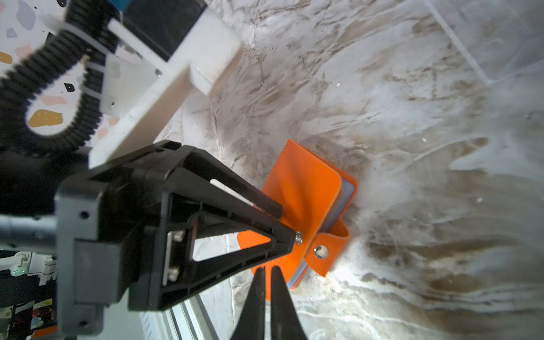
the surface at [133, 38]–the surface at [42, 235] distance (millimetres): 90
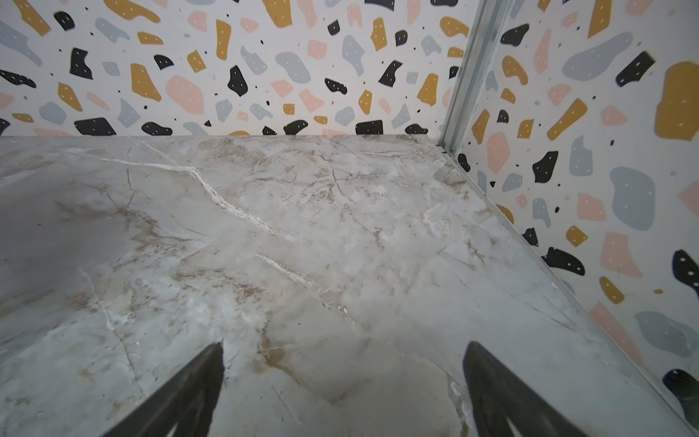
the surface at [622, 314]–the surface at [60, 295] distance (millimetres): 502
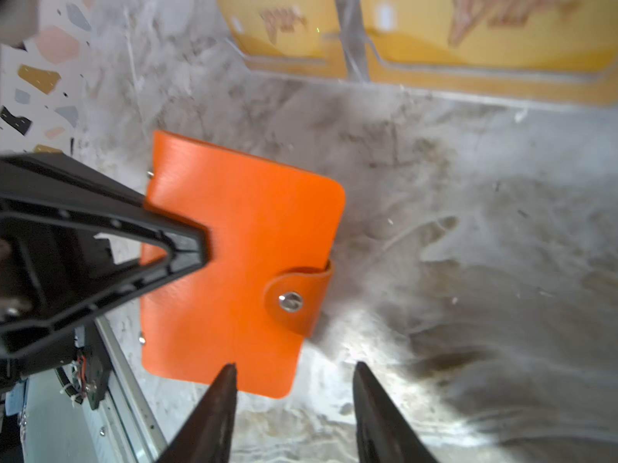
the surface at [392, 56]–the surface at [526, 230] distance (millimetres): 84
